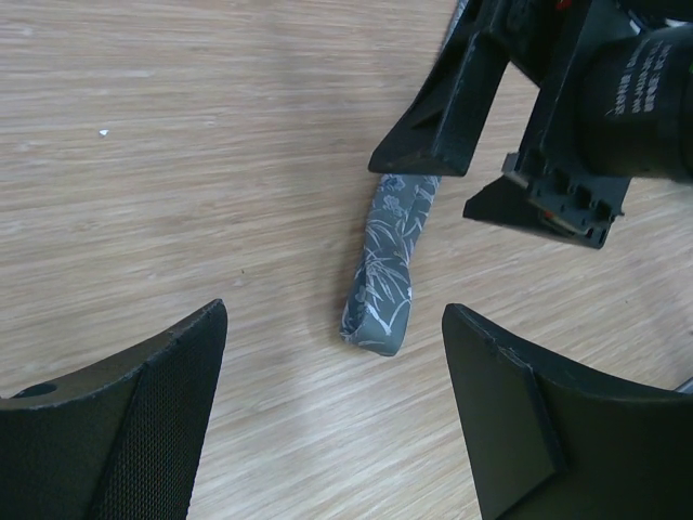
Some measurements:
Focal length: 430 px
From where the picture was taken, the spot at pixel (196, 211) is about 25.9 centimetres away.
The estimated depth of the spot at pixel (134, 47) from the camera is 26.9 centimetres.
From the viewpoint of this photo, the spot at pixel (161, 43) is 27.7 centimetres away.
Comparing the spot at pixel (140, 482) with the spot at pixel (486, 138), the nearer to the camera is the spot at pixel (140, 482).
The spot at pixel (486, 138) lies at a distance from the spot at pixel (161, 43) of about 27.5 centimetres.
